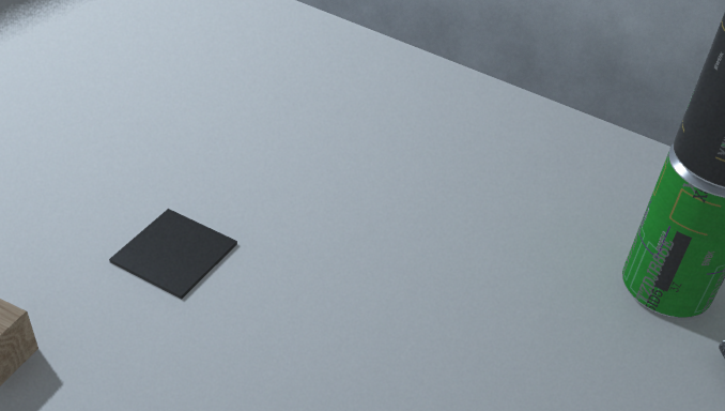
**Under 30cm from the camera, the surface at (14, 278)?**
No

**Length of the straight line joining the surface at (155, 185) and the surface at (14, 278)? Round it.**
About 13cm

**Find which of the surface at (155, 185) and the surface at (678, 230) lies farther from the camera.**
The surface at (155, 185)

